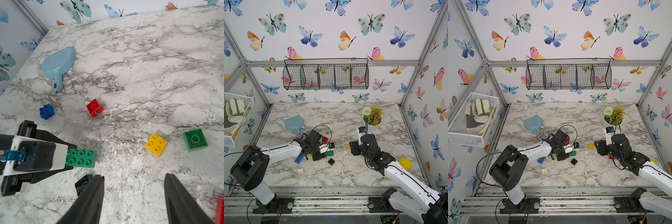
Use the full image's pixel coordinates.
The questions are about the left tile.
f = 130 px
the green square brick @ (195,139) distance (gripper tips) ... 18.2cm
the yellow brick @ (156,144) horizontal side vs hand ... right
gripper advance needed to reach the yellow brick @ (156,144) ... 13.0cm
